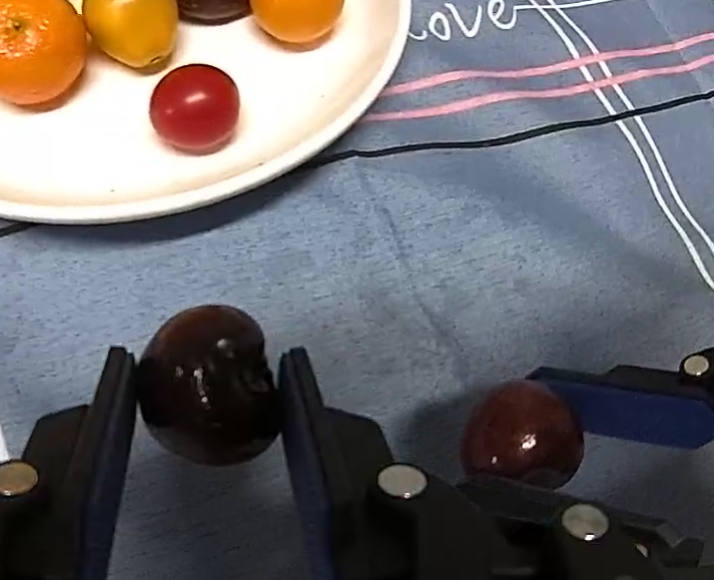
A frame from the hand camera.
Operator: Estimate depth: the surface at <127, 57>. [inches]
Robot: That's 8.3 inches.
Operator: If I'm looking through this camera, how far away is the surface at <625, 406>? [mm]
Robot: 147 millimetres or so.
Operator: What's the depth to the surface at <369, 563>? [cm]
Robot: Looks like 7.6 centimetres.
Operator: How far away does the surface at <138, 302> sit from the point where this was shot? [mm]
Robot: It's roughly 200 millimetres from the lens.
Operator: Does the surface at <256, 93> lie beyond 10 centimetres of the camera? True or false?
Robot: True.
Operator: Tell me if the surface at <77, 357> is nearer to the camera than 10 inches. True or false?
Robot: True.
